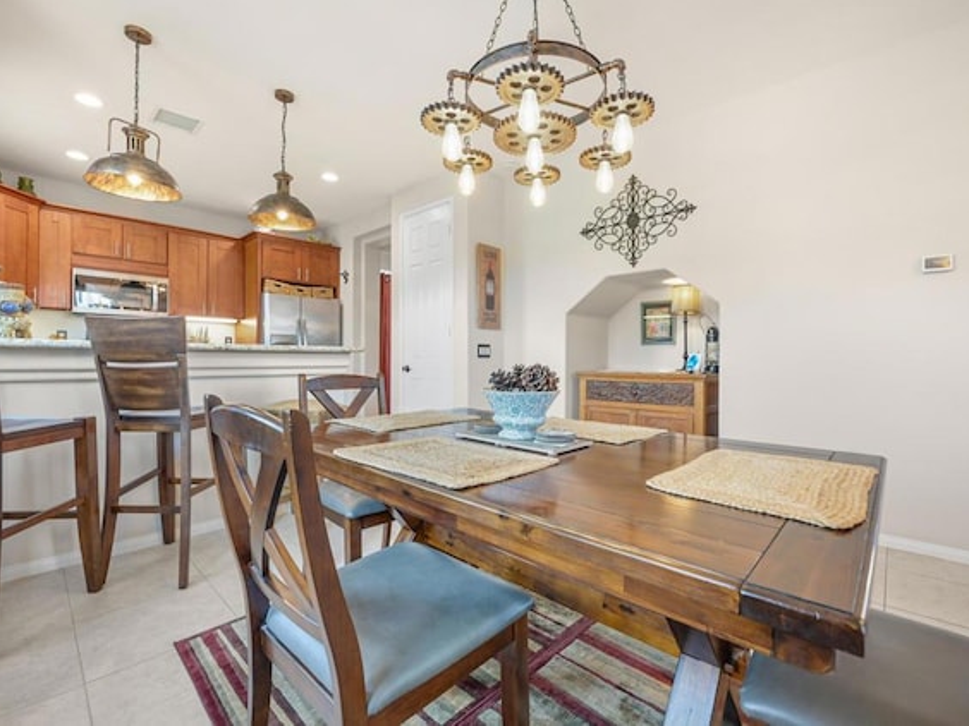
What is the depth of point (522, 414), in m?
1.296
